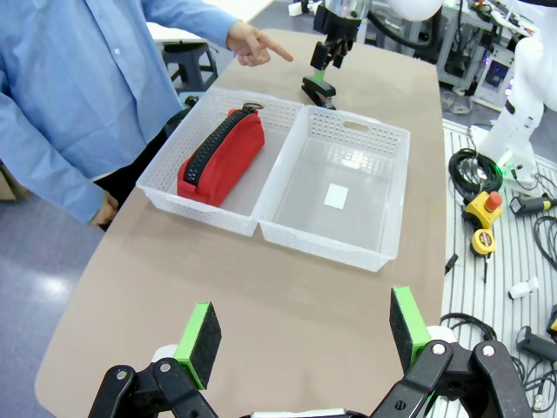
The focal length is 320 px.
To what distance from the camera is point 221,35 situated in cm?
57.5

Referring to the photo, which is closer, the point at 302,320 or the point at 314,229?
the point at 302,320

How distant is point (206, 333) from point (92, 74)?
553mm

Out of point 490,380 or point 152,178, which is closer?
point 490,380

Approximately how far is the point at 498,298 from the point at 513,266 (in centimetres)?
11.0

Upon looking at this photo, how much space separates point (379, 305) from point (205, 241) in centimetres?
30.1

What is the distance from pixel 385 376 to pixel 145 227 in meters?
0.468

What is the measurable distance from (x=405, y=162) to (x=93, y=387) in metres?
0.640

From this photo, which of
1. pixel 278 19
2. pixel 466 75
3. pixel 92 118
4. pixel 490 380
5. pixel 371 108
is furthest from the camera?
pixel 278 19

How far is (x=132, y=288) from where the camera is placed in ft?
1.546

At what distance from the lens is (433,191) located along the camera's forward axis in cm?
58.8

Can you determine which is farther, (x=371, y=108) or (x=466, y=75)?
(x=466, y=75)

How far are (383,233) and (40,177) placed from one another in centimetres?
62.1

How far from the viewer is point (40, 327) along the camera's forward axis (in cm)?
125.7

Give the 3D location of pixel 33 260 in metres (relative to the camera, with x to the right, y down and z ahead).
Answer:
(-1.471, 0.277, 1.461)

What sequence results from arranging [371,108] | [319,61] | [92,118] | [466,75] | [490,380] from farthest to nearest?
1. [466,75]
2. [371,108]
3. [319,61]
4. [92,118]
5. [490,380]

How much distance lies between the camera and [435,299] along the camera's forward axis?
46.6cm

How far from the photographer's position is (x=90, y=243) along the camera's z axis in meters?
1.540

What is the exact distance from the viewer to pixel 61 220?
1613 mm

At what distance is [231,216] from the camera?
1.546 ft

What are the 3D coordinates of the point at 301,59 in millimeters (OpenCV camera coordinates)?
(61, -448, 844)

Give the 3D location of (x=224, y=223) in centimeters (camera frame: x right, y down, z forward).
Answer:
(-9.2, 1.5, 50.7)

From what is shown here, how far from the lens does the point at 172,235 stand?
1.729ft
